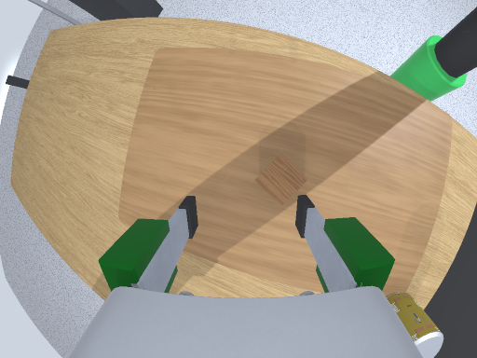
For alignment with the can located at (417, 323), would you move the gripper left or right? Right.
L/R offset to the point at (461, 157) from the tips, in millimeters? Right: 332mm.
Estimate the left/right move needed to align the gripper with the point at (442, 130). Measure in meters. Right: 0.284m.
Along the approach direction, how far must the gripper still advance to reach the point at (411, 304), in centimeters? 1.2cm.
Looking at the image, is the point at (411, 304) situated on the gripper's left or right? Right.
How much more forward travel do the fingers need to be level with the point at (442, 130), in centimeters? 9.5cm.
